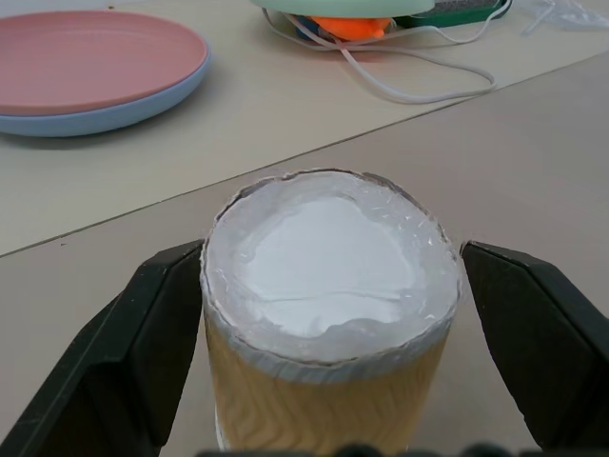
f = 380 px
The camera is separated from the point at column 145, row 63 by 12.1in.
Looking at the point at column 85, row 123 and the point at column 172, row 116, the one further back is the point at column 172, row 116.
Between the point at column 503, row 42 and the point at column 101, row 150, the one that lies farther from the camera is the point at column 503, row 42.
